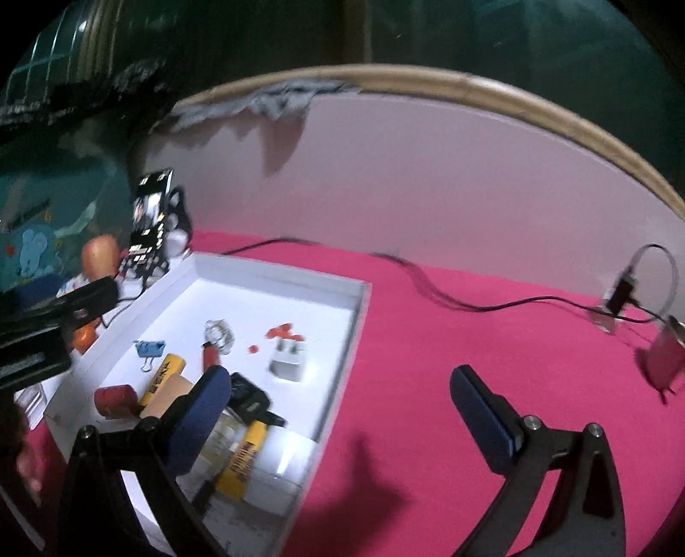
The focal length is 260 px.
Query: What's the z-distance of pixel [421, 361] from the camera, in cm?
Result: 25.0
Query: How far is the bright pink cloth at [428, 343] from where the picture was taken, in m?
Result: 0.271
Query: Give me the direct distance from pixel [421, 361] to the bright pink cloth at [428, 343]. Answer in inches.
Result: 1.1
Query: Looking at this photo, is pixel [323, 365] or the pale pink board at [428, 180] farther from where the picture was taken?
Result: pale pink board at [428, 180]
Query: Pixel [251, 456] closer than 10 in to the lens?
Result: yes
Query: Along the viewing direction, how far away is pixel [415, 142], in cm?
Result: 31.1
